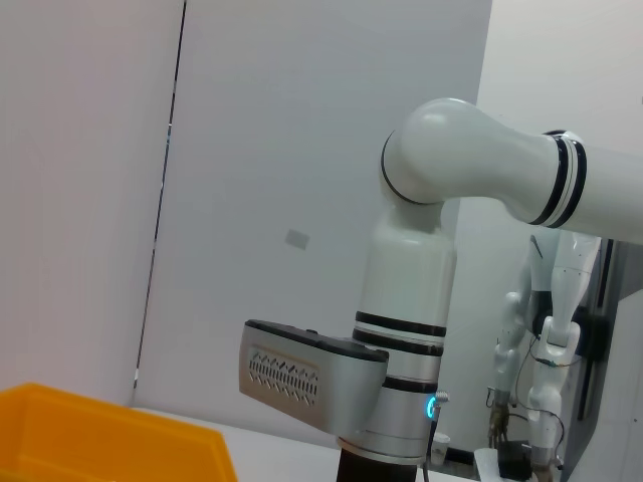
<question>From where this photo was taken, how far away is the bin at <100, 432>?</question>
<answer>49.8 cm</answer>
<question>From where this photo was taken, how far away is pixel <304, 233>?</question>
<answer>81.6 cm</answer>
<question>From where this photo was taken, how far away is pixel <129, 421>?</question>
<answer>49.2 cm</answer>
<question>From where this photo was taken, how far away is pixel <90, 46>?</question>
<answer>63.2 cm</answer>
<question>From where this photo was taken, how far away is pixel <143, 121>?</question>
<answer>76.2 cm</answer>
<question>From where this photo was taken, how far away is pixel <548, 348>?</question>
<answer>180.5 cm</answer>
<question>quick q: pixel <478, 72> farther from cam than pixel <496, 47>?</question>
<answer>nope</answer>
